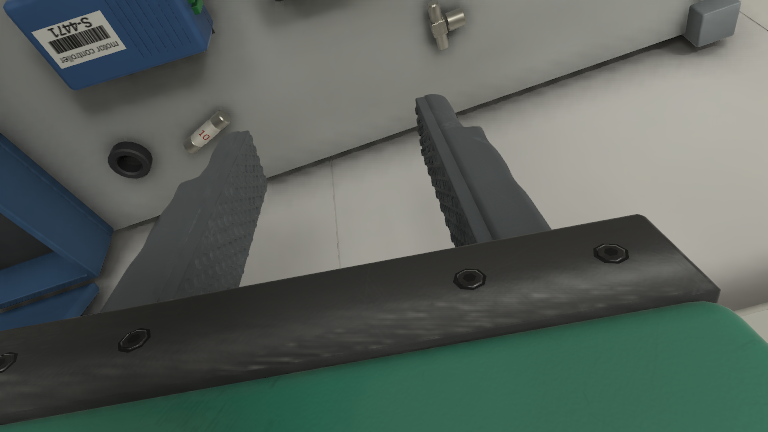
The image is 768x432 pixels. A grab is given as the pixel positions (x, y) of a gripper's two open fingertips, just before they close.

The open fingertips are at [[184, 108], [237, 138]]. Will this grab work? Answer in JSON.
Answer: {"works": true}

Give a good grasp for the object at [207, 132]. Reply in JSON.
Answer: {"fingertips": [[190, 116], [223, 140]]}

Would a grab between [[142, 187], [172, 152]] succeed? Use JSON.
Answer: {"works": false, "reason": "slips"}

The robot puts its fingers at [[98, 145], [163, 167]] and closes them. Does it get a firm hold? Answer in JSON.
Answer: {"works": true}

